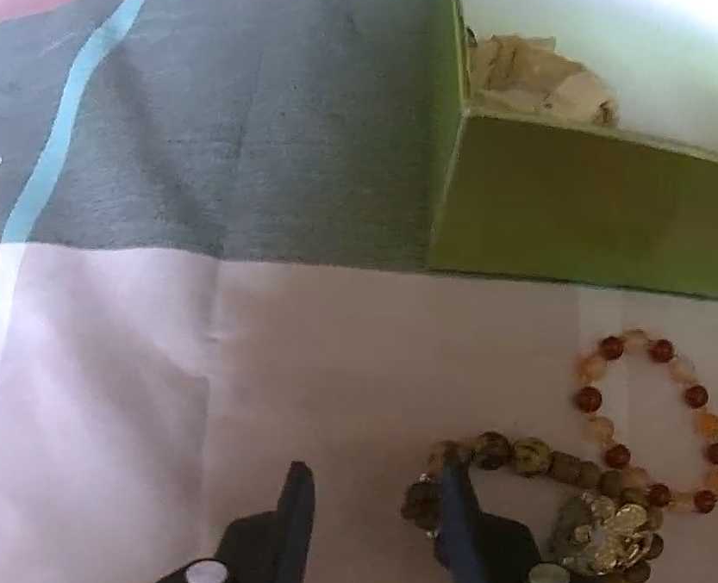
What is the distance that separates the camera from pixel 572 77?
14.8 cm

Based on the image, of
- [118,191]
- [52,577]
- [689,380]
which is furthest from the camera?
[118,191]

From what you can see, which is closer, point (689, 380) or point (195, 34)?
point (689, 380)

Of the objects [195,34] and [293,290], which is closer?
[293,290]

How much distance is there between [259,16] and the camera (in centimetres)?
22.1

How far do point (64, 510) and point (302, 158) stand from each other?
0.466 feet

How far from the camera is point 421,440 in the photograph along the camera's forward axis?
0.475 feet

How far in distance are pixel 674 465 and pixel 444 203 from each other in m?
0.11

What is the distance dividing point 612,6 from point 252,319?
0.25 m

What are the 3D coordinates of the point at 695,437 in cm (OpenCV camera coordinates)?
(11.0, 4.6, 14.4)

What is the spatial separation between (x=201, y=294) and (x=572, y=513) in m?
0.13

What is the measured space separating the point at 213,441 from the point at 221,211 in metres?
0.08

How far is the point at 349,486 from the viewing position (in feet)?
0.46

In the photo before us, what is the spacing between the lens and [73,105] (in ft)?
0.65

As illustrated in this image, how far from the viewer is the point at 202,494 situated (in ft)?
0.45

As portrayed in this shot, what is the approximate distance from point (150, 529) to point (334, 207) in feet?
0.38

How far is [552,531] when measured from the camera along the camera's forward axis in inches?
5.24

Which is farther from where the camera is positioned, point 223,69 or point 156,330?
point 223,69

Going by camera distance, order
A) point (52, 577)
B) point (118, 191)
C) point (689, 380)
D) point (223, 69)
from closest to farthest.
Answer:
point (52, 577) → point (689, 380) → point (118, 191) → point (223, 69)

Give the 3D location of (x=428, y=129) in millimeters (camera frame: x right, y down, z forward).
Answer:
(26, -61, 192)

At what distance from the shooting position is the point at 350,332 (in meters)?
0.16

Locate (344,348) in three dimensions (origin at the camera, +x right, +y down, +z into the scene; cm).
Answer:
(-0.4, 1.7, 15.6)

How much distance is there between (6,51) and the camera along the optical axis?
0.22 metres
